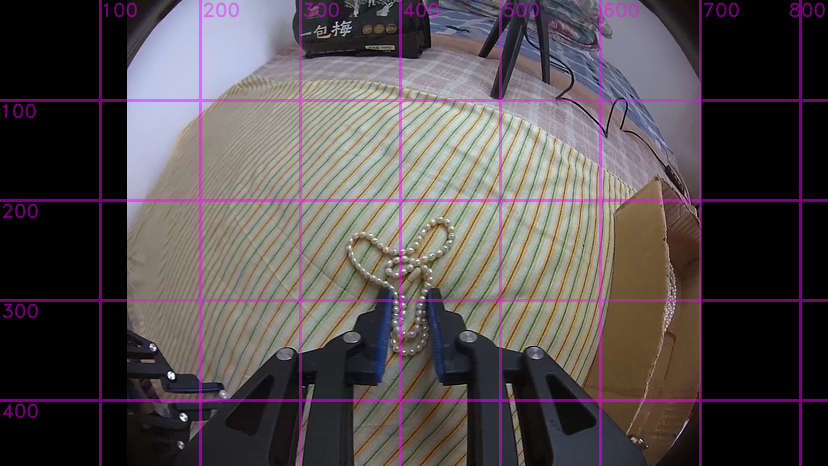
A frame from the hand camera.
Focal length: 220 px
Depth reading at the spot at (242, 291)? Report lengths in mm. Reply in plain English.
Roughly 122 millimeters.
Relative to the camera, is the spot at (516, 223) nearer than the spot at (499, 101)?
Yes.
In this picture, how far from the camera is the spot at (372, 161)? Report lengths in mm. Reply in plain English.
About 155 millimeters from the camera.
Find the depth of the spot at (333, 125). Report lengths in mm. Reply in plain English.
Roughly 174 millimeters from the viewpoint.
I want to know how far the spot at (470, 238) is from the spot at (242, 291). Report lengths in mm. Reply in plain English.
My estimate is 160 millimeters.
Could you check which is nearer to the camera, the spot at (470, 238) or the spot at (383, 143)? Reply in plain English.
It's the spot at (470, 238).
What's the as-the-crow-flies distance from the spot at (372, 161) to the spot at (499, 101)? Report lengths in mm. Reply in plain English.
About 158 millimeters apart.
